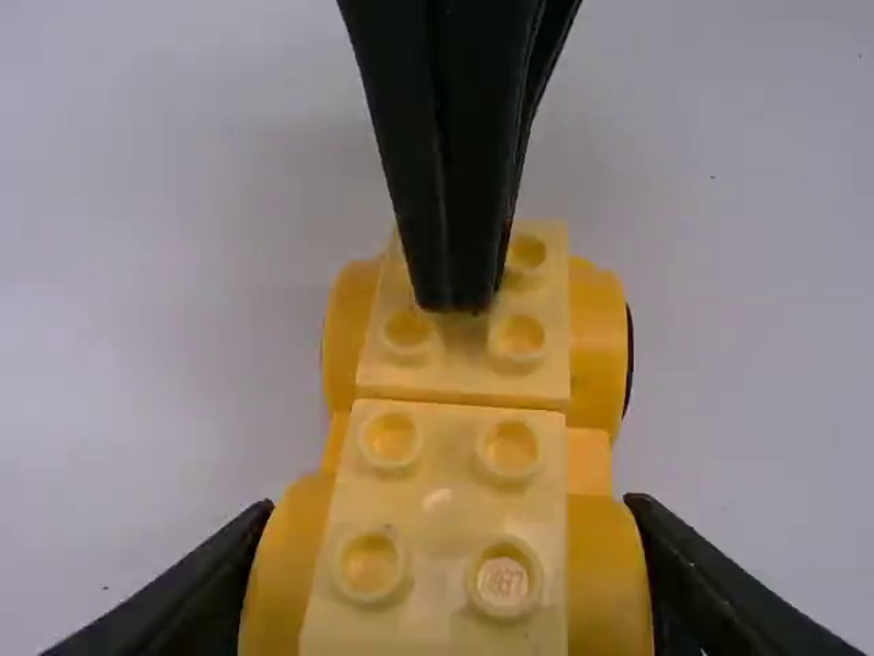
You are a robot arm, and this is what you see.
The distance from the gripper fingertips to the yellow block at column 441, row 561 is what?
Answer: The yellow block at column 441, row 561 is 3 cm away.
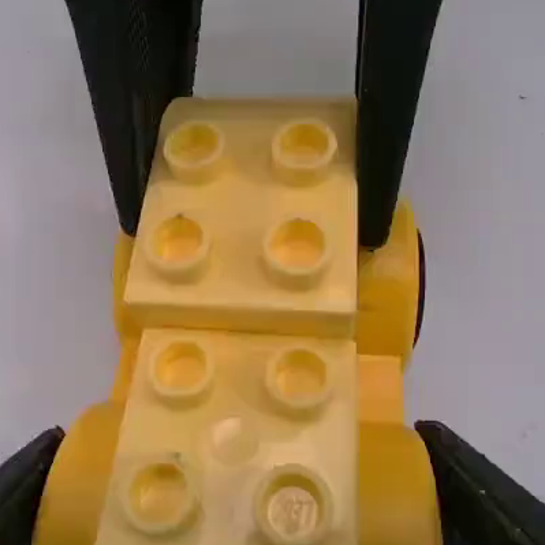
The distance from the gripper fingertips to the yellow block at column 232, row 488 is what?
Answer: The yellow block at column 232, row 488 is 3 cm away.
